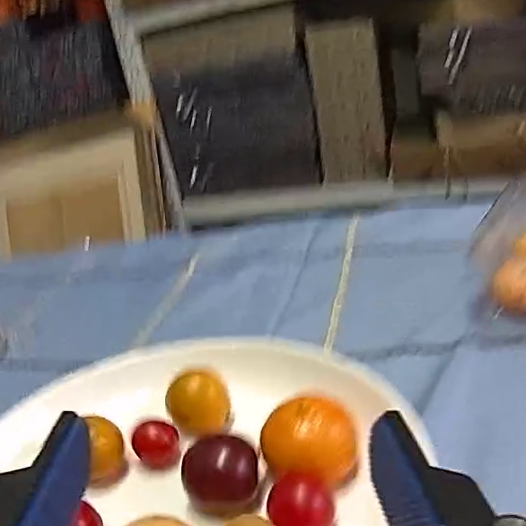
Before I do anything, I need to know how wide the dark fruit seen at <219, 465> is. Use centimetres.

3.7cm

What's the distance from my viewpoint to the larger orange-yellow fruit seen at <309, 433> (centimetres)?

24.9cm

